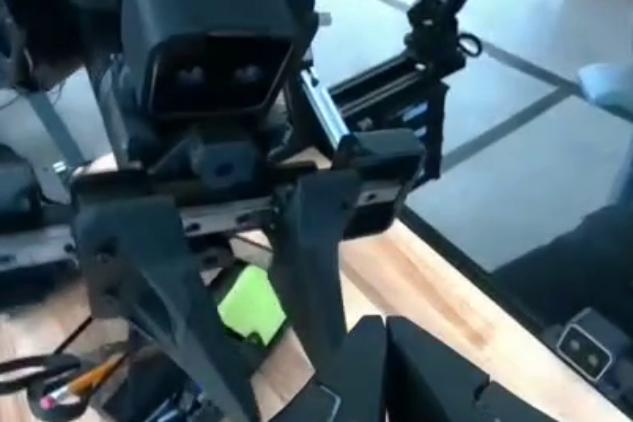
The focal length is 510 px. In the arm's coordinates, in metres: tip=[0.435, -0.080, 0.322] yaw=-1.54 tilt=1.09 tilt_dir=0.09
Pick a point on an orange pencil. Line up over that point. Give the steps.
Orange pencil: pixel (93, 378)
Spot straight below the gripper: below the picture
Offset right in the picture ≈ -0.219 m
Offset up in the picture ≈ 0.120 m
Picture right, in the arm's axes = (cos(yaw), sin(yaw)) = (cos(-1.54), sin(-1.54)) = (0.031, -1.000)
Picture up, in the arm's axes = (-sin(yaw), cos(yaw)) = (1.000, 0.031)
Move = offset right · picture right + offset up · picture up = -0.219 · (0.031, -1.000) + 0.120 · (1.000, 0.031) = (0.113, 0.223) m
Goal = tip + move = (0.435, -0.080) + (0.113, 0.223) = (0.548, 0.143) m
Length of the move = √(0.113² + 0.223²) = 0.250 m
Lined up before the move (within 0.02 m)? 0.250 ≥ 0.02, so no
